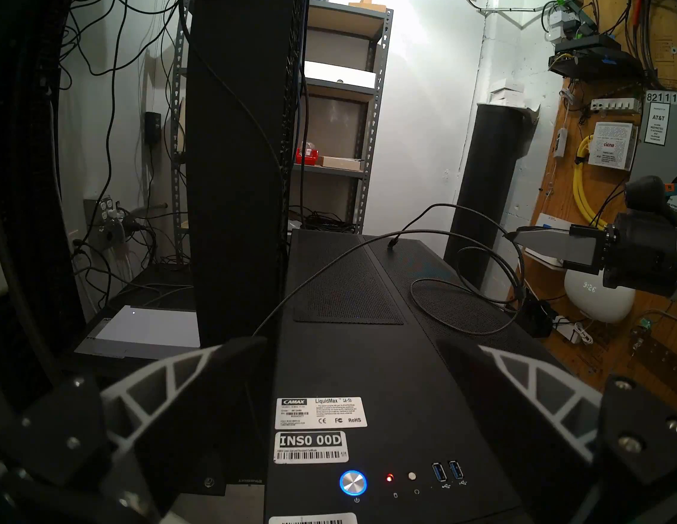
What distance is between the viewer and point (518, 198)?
150.7cm

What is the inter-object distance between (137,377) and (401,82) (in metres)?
1.845

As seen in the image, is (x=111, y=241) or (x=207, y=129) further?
(x=111, y=241)

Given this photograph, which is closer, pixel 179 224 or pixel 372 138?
pixel 372 138

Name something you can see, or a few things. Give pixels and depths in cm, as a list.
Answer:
- white barcode stickers (320, 412): 22.2 cm
- lit blue power button (352, 483): 17.1 cm
- red light (389, 477): 17.5 cm

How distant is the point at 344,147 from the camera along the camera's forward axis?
5.378 feet

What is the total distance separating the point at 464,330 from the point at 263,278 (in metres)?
0.320

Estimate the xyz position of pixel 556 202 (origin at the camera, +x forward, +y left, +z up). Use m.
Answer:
(1.203, -1.000, 0.277)

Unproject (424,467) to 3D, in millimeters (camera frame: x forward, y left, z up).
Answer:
(184, -59, -144)

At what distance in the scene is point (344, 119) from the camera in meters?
1.581

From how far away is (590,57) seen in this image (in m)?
0.746

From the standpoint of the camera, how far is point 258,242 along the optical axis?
0.463 meters

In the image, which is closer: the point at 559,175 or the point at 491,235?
the point at 559,175

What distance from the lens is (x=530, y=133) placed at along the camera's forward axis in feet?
4.584

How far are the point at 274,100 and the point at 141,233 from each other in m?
1.328

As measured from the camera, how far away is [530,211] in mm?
1404

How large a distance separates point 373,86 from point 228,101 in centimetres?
111.7

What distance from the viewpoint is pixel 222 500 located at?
0.687 metres
